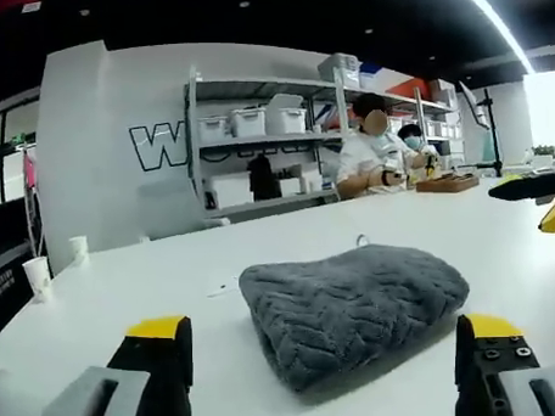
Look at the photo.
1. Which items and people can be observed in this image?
The image shows a folded fabric item, a table, paper cups, metal shelves holding bins, gripper fingers, and people in the background.
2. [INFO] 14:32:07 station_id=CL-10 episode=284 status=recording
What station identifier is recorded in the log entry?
CL-10
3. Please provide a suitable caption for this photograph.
A gripper's view of a workspace with a folded cloth resting on a table.
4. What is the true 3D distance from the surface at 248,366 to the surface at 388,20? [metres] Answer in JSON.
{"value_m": 3.44}
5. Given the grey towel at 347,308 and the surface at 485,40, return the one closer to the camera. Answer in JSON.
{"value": "grey towel at 347,308"}
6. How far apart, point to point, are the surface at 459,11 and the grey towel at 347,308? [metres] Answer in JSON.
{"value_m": 3.64}
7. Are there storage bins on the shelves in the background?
Yes, there are storage bins on the shelves in the background.
